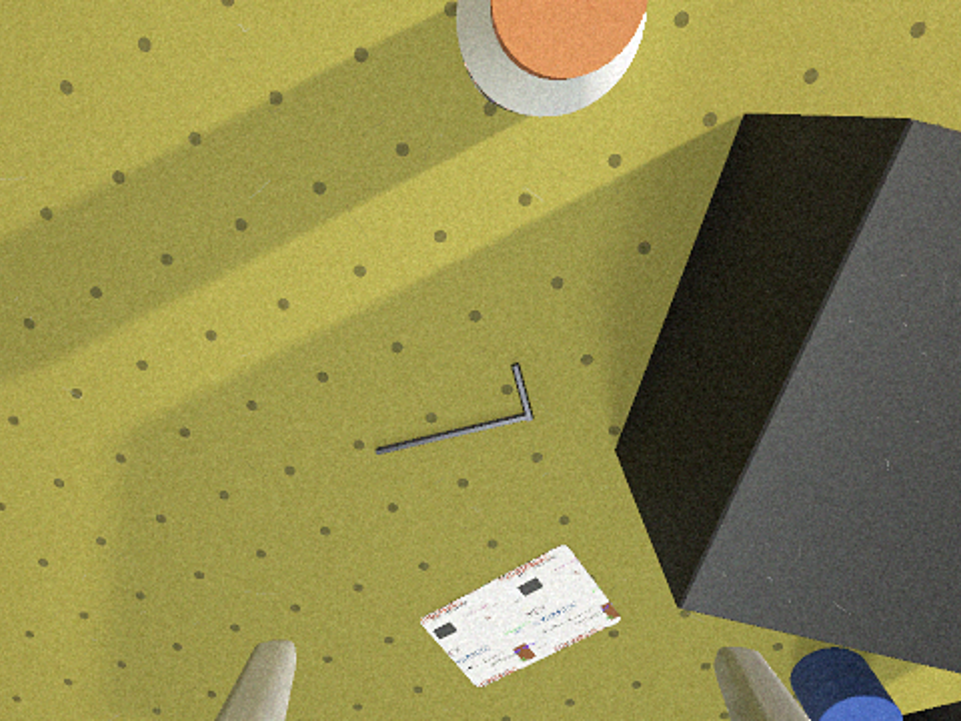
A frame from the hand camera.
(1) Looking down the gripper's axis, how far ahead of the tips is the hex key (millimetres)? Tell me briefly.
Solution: Close to 161mm.
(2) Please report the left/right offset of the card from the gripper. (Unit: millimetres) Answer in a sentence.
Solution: It's 28mm right.
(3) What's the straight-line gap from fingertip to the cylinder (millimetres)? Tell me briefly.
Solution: Close to 273mm.
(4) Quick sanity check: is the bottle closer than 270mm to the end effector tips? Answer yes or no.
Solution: yes
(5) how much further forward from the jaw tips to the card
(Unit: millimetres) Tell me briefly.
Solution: 148mm ahead.
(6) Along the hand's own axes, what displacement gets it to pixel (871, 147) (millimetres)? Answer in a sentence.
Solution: Pixel (871, 147) is 91mm right, 72mm up and 88mm forward.
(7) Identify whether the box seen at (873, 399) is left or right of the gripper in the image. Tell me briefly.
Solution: Right, as far as I can tell.
